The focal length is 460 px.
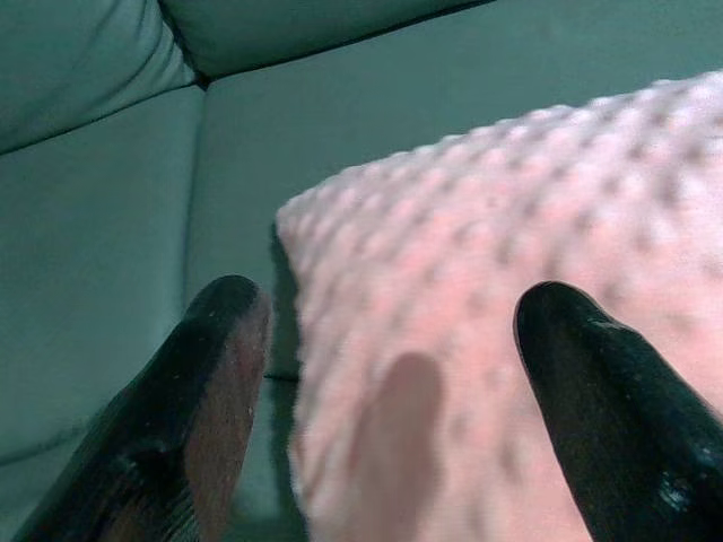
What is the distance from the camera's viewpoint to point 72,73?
15.72 inches

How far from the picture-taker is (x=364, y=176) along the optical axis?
22.7 cm

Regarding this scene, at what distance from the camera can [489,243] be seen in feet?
0.54

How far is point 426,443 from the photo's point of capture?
14.2cm

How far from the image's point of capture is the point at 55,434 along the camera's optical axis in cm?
28.4

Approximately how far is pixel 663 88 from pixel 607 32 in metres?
0.15

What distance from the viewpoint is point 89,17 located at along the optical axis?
15.12 inches

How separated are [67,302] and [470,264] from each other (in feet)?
0.97

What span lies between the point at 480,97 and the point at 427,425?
244mm

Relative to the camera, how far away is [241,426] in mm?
85

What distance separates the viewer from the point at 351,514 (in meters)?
0.15

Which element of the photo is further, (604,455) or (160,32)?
(160,32)

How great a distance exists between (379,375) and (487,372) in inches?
1.53

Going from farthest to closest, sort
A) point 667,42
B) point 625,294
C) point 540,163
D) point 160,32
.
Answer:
point 160,32 → point 667,42 → point 540,163 → point 625,294

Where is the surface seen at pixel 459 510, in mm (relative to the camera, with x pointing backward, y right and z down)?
(-129, 27, 68)

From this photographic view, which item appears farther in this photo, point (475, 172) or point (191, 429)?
point (475, 172)

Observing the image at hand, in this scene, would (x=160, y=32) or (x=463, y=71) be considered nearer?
(x=463, y=71)

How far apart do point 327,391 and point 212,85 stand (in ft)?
1.12

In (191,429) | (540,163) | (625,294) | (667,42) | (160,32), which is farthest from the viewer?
(160,32)

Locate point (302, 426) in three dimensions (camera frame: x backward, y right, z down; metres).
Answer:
(-0.175, -0.024, 0.060)

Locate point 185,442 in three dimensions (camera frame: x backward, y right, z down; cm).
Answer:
(-6.0, -2.4, 2.3)

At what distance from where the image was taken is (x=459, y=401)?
14.3 cm

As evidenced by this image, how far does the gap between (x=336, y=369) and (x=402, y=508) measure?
0.05 m
